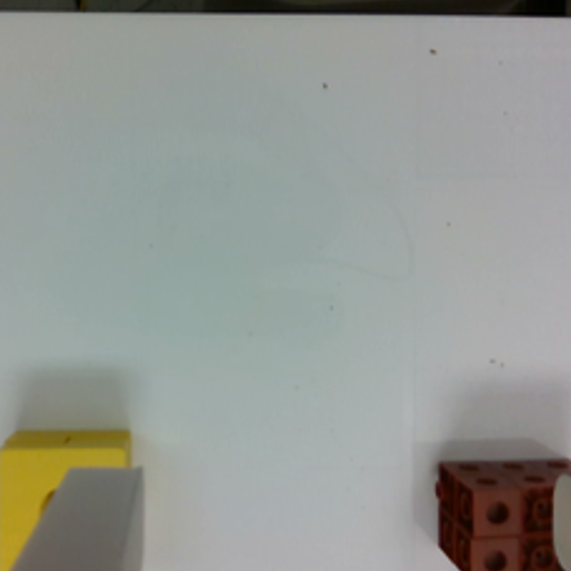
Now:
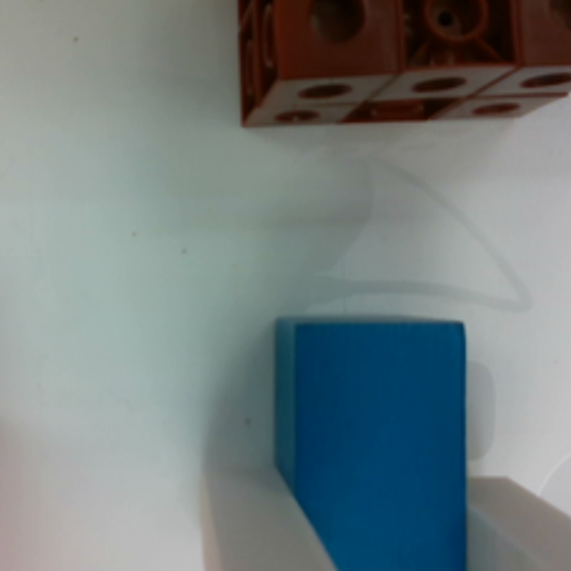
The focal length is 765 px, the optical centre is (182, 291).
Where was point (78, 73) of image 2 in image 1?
[363, 523]
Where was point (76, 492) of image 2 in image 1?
out of view
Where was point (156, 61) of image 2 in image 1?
[399, 517]
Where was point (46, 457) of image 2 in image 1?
out of view
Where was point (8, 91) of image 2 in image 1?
[331, 531]
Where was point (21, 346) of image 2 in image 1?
out of view
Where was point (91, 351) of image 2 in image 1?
out of view
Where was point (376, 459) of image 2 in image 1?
out of view
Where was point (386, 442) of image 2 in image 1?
out of view
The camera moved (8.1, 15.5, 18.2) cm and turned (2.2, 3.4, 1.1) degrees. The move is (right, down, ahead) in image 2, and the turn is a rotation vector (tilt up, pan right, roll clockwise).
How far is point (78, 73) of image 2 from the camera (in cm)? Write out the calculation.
In image 1: (363, 523)
Lens distortion: small
Without the rotation = (363, 523) rotated by (-2.2, -3.4, -1.1) degrees = (322, 549)
Disparity in y = 549 − 73 = 476 px
Pixels from centre = 549 − 291 = 258 px
Depth = (focal length × move down − pixels from centre × move ahead) ÷ disparity = (765 × 15.5 − 258 × 18.2) ÷ 476 = (11857.5 − 4695.6) ÷ 476 = 7161.9 ÷ 476 = 15.0 cm
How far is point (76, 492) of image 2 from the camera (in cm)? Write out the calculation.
In image 1: out of view, so can't triangulate
Estimated depth ≈ 15.4 cm
